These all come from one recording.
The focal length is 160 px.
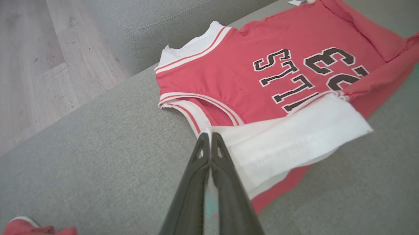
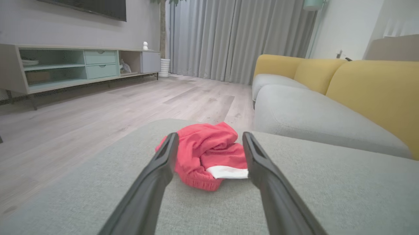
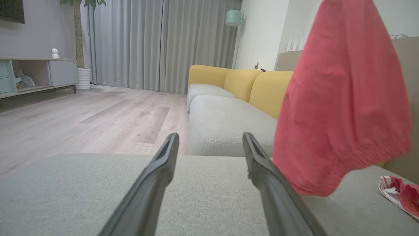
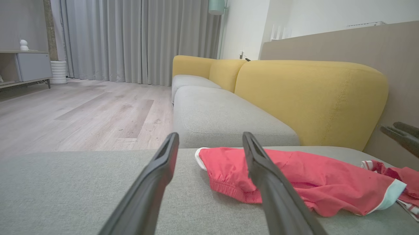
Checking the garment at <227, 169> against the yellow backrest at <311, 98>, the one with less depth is the garment.
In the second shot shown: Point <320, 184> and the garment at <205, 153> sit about 200 mm from each other.
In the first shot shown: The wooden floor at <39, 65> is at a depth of 806 mm.
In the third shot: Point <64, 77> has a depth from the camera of 2058 mm.
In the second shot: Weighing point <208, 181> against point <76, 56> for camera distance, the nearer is point <208, 181>.
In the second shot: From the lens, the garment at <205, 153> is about 263 mm away.
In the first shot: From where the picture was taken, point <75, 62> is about 804 mm away.
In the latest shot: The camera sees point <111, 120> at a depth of 1406 mm.
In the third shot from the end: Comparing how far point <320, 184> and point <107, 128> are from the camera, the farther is point <107, 128>.
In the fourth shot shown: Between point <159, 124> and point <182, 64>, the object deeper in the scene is point <182, 64>.
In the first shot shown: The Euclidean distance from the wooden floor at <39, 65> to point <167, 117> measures 1088 mm.
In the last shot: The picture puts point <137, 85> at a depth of 3027 mm.
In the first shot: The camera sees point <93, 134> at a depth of 211 mm.
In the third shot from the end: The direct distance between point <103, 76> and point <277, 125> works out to 1955 mm.
